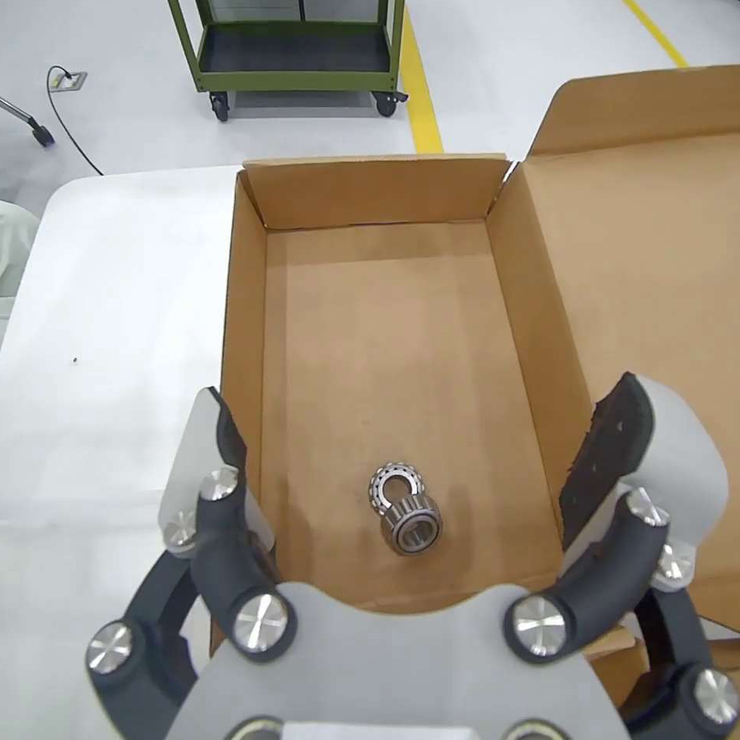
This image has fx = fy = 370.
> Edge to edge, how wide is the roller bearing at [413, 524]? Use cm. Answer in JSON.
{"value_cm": 3.6}
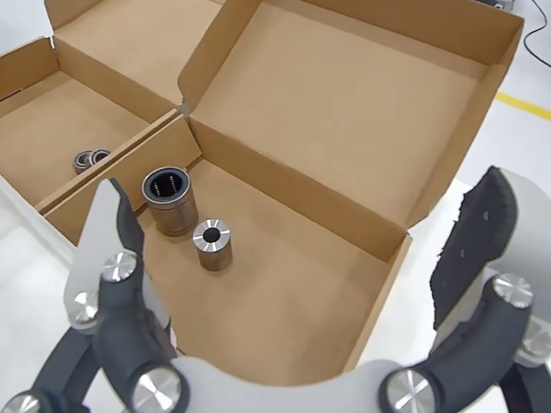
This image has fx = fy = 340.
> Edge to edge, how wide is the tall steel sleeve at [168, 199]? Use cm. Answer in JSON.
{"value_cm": 4.5}
